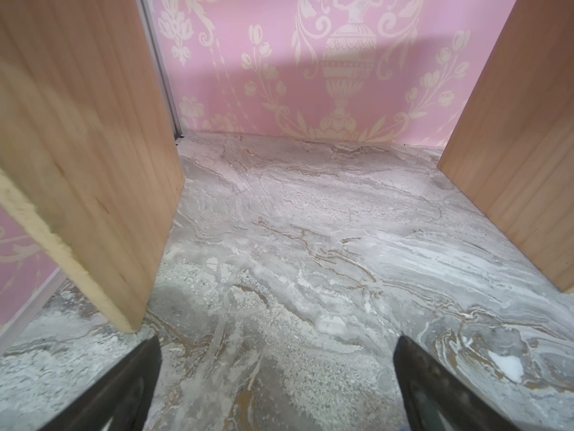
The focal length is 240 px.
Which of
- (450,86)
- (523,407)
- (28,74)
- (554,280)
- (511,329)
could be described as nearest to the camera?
(28,74)

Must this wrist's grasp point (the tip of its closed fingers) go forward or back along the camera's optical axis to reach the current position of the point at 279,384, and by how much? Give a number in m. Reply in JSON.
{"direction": "forward", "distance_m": 0.076}

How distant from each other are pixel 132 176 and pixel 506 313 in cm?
33.1

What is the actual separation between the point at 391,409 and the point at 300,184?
23.9 centimetres

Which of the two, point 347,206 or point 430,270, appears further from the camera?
point 347,206

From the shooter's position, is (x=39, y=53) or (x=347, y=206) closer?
(x=39, y=53)

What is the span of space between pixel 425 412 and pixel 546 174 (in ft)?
0.875

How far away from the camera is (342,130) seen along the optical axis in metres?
0.446

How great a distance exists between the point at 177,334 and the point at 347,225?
0.199 m

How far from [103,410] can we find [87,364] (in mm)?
155

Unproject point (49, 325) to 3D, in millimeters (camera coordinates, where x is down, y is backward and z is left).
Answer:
(85, -191, 195)

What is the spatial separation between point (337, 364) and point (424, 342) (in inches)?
2.85

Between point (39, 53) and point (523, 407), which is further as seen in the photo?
point (523, 407)

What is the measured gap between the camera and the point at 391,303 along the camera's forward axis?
0.218 metres

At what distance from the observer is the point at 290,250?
0.255 meters

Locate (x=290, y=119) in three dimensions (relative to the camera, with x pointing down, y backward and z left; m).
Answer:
(-0.165, -0.441, -0.006)

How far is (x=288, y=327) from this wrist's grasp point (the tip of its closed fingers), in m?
0.110

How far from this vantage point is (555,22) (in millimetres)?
217

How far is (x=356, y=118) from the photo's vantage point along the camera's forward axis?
0.431 meters

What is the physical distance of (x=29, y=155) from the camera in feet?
0.340

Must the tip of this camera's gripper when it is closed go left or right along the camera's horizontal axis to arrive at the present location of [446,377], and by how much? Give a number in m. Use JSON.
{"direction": "right", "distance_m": 0.051}

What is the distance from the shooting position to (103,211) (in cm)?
15.2

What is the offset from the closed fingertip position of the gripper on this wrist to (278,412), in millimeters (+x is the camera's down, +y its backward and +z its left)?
(72, -65, 2)

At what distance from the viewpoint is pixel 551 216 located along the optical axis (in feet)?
0.769

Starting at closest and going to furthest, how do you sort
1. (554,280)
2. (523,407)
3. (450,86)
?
1. (523,407)
2. (554,280)
3. (450,86)

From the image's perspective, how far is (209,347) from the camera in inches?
7.34

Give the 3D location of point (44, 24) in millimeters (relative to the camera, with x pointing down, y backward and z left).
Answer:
(-88, -112, 120)
